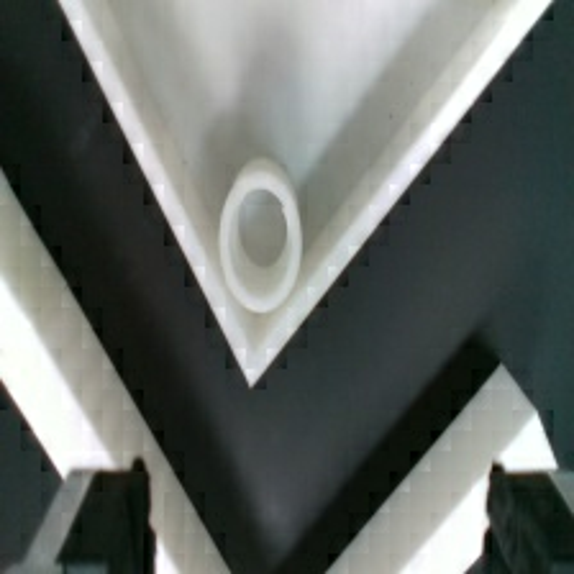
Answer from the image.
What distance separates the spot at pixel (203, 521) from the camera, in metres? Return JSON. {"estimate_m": 0.206}
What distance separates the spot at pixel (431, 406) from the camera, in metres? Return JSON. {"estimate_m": 0.203}
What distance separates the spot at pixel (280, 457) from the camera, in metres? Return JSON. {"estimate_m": 0.206}
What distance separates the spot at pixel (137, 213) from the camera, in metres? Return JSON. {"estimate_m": 0.178}
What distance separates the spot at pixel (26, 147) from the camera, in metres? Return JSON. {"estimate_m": 0.171}
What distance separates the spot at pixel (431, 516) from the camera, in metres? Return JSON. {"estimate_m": 0.188}
